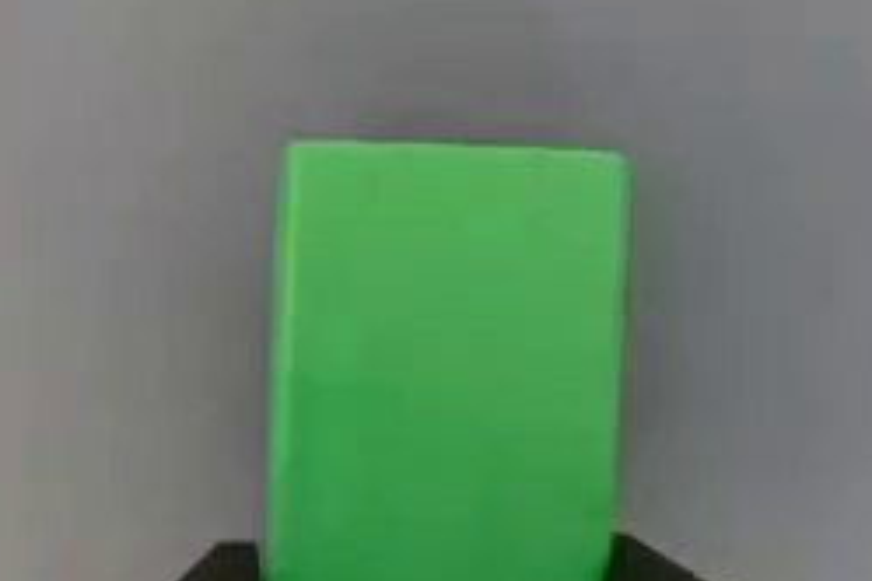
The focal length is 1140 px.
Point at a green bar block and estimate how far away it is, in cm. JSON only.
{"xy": [453, 243], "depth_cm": 10.0}
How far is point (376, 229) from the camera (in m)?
0.10
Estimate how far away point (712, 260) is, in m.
0.11
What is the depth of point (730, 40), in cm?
10.5
